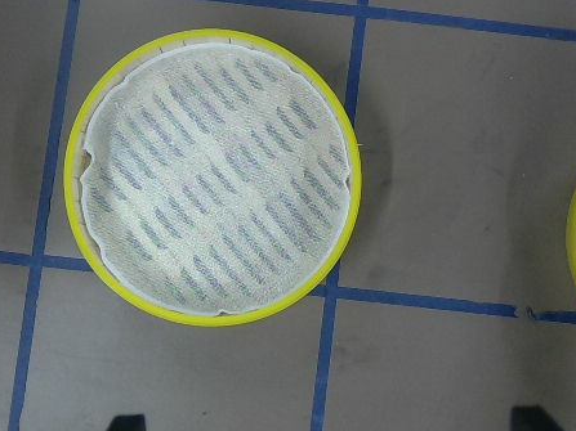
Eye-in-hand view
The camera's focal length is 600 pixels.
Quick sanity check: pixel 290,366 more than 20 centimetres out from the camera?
Yes.
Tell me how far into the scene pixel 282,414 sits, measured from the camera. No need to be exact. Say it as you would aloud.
Forty-nine centimetres.
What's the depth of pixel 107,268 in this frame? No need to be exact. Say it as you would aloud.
Forty-five centimetres.
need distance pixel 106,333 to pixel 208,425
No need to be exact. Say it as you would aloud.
Eleven centimetres.
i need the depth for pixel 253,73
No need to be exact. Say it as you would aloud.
Forty-seven centimetres.
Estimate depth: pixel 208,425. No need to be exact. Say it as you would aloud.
Forty-nine centimetres.
